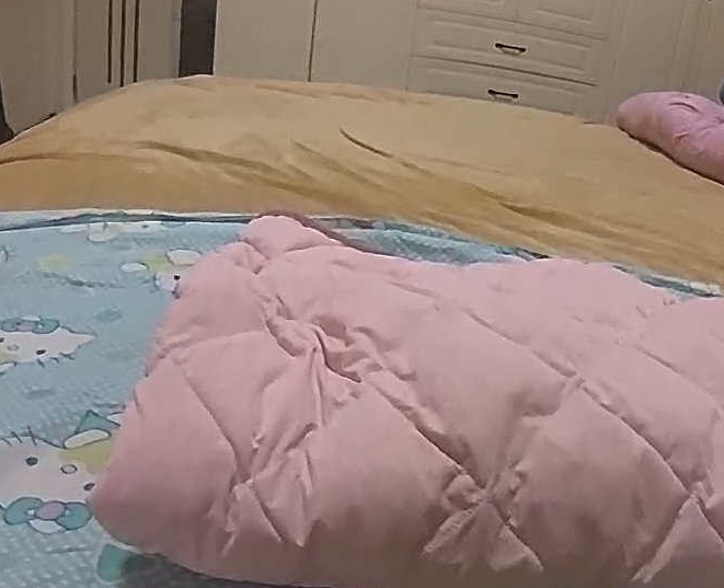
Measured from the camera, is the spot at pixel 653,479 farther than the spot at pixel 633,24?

nope

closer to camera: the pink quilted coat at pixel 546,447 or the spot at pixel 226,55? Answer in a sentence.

Measured from the camera, the closer of the pink quilted coat at pixel 546,447 and the spot at pixel 226,55 is the pink quilted coat at pixel 546,447.

